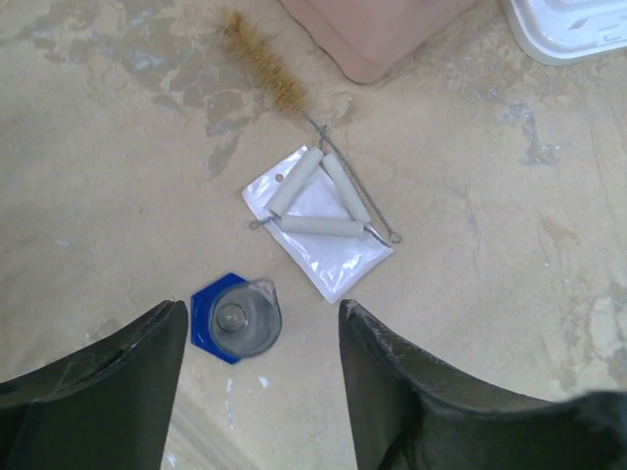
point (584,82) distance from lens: 365 mm
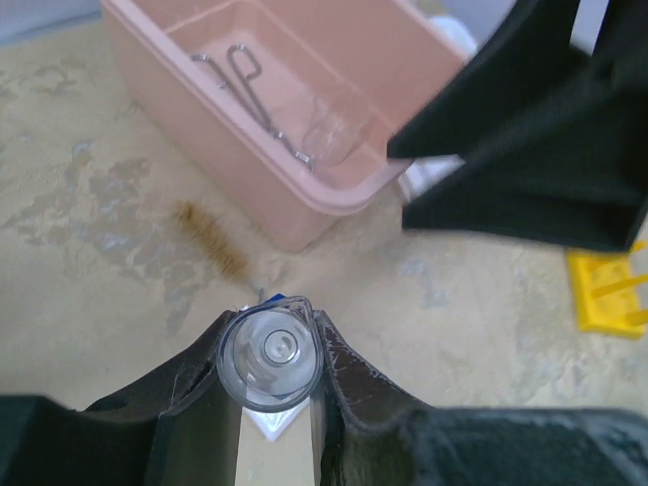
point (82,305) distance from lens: 338 mm
